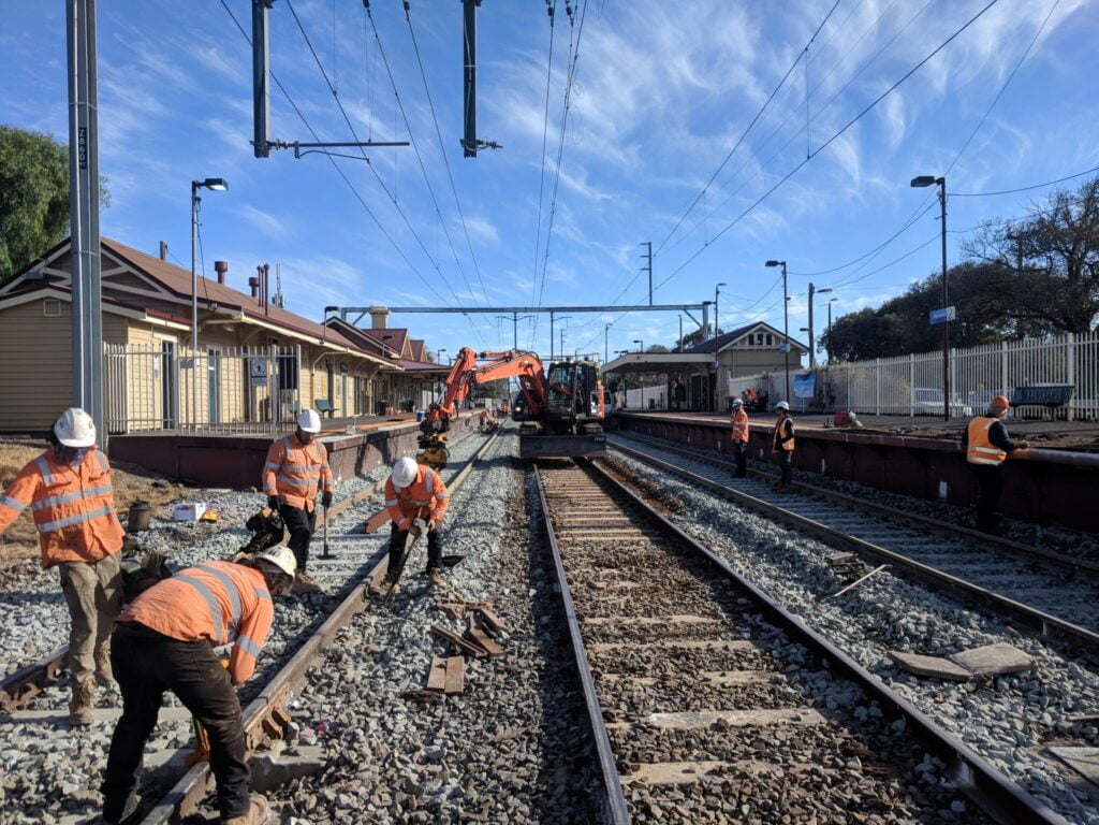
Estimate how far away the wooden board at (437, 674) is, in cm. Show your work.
Edge pixels: (439, 656), (435, 692)
Physical span: about 24.3 cm
Span in pixels = sqrt((439 - 435)^2 + (692 - 656)^2) = 36 px
Focal length: about 750 px
Depth = focal length * physical span / span in pixels = 750 * 24.3 / 36 = 506.2 cm
